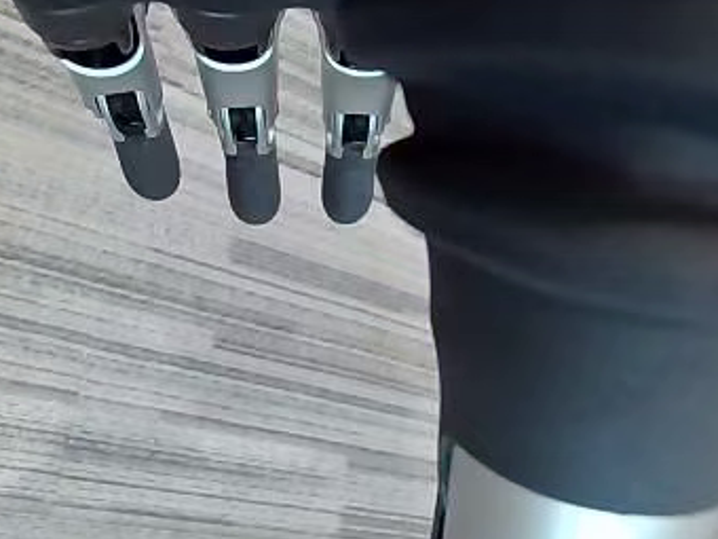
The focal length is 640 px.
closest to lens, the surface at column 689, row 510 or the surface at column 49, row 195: The surface at column 689, row 510
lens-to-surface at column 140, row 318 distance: 22.1 inches
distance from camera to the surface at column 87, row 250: 21.7 inches
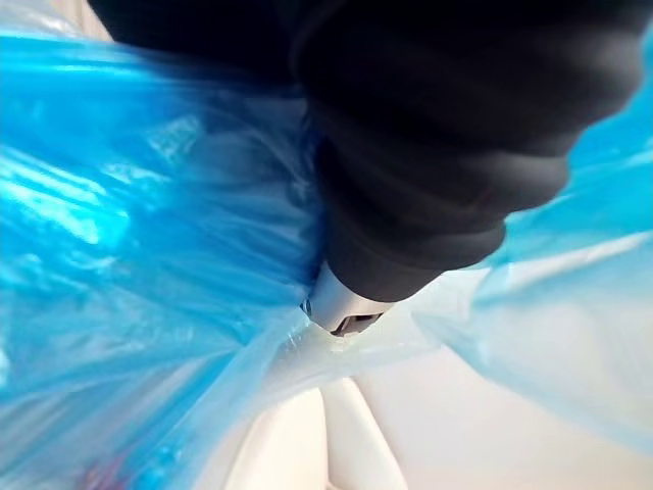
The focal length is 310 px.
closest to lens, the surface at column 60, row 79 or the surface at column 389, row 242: The surface at column 389, row 242
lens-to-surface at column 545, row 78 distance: 1.9 inches
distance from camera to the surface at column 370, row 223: 4.0 inches
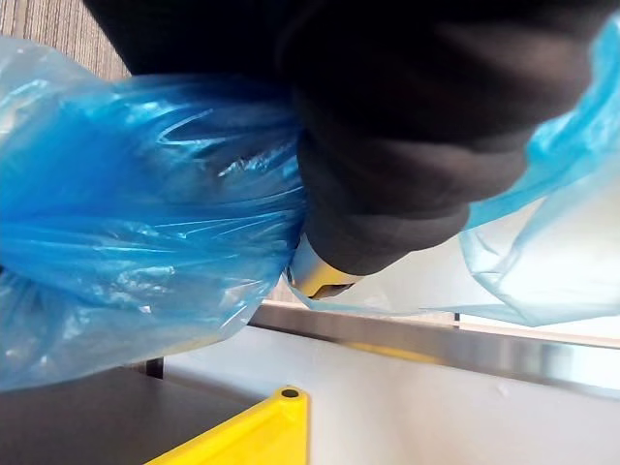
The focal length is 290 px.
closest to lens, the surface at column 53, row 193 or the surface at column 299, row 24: The surface at column 299, row 24
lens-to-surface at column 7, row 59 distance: 4.4 inches
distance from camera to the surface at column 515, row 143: 2.4 inches
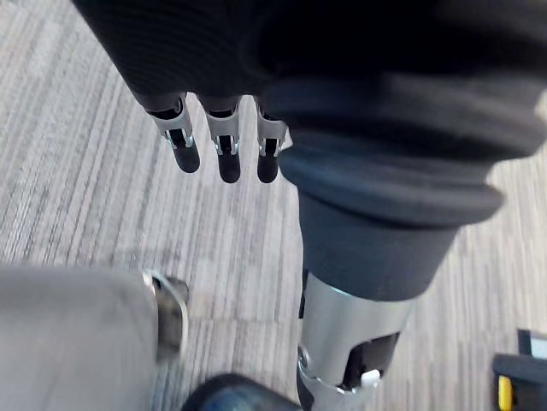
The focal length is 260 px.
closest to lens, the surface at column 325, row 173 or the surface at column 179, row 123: The surface at column 325, row 173
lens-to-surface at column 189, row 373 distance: 16.2 inches
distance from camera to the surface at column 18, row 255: 13.0 inches
